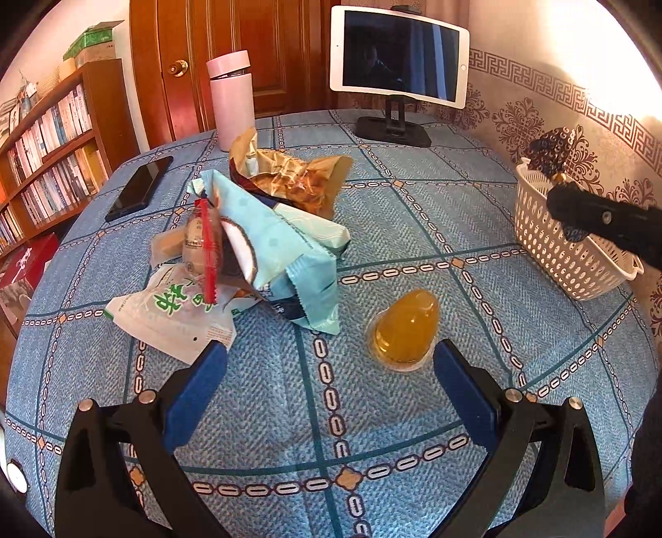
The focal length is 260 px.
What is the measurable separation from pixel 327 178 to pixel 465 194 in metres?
0.204

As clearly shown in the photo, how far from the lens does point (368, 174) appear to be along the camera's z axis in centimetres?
29.0

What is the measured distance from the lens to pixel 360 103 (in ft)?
2.013

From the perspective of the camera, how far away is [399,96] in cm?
33.0

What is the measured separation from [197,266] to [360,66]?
1.276 ft

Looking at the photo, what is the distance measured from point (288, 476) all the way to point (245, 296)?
0.112m

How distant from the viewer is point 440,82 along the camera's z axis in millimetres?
309

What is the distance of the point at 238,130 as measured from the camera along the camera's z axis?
1.090ft

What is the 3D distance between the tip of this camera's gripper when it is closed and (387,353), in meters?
0.037

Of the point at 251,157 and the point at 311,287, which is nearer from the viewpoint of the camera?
the point at 311,287

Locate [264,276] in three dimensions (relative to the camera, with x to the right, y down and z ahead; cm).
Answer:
(-3.0, 0.2, 11.4)

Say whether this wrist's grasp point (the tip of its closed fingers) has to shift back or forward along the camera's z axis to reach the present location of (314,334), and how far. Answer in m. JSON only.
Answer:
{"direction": "forward", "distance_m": 0.023}

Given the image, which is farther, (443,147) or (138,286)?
(443,147)

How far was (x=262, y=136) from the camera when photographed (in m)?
0.393

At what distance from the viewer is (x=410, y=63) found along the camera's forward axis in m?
0.295

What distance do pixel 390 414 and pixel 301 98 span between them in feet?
3.317

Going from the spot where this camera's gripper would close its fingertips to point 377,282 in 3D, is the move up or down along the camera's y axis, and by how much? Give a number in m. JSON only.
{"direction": "up", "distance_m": 0.027}

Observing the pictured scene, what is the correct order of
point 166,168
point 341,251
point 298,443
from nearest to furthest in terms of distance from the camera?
1. point 298,443
2. point 341,251
3. point 166,168

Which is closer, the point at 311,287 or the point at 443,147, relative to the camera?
the point at 311,287

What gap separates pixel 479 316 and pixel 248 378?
16.0 centimetres

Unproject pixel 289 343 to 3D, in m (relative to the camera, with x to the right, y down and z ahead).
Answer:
(-0.023, 0.043, 0.148)

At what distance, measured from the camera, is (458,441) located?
0.342ft

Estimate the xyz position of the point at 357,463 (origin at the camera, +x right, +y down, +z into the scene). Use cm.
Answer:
(1.5, 9.7, 10.1)

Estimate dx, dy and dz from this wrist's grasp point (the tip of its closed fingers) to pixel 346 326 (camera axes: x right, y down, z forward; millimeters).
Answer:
(11, 0, 27)

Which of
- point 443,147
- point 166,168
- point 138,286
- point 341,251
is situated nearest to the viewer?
point 341,251

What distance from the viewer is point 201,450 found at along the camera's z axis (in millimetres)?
99

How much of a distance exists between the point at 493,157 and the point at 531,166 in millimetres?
220
